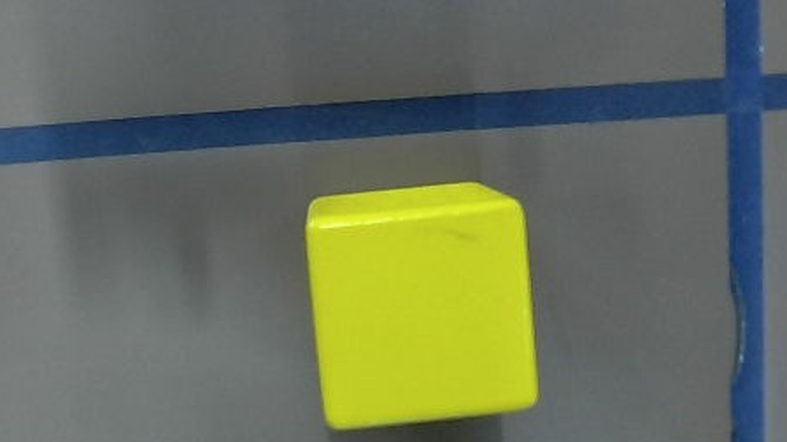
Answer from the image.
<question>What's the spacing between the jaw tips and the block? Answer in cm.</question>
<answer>I estimate 3.5 centimeters.</answer>
